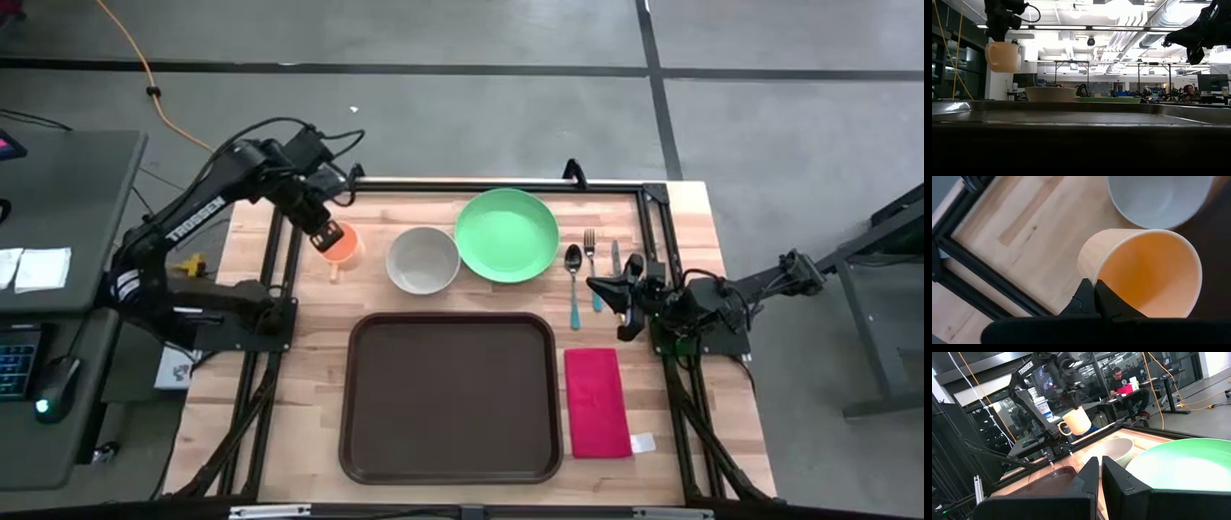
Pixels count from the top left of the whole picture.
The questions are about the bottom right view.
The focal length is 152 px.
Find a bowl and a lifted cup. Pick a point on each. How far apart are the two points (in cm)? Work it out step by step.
Bowl: at (1112, 451), depth: about 55.6 cm
Lifted cup: at (1075, 420), depth: about 57.8 cm
Gap across the image: about 17.6 cm
Depth gap = 57.8 - 55.6 = 2.2 cm
Total distance = sqrt(gap across the image^2 + depth gap^2) = sqrt(17.6^2 + 2.2^2) = 17.7 cm
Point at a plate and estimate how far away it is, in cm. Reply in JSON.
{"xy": [1184, 464], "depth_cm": 38.0}
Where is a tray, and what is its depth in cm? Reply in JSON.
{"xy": [1044, 483], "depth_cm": 57.9}
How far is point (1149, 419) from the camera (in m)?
3.278
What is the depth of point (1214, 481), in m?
0.302
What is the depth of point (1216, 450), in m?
0.341
